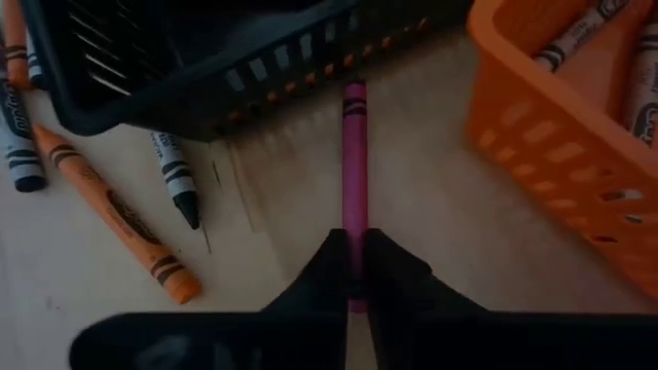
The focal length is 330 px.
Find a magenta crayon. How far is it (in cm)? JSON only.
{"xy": [355, 103], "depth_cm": 11.4}
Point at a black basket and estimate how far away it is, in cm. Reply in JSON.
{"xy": [162, 68], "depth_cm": 11.6}
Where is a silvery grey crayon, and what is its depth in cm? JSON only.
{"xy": [177, 173], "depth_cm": 11.2}
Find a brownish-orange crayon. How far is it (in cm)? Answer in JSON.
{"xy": [172, 275], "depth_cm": 10.5}
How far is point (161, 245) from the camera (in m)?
0.111
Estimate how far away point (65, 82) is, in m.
0.069
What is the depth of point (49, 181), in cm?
12.2
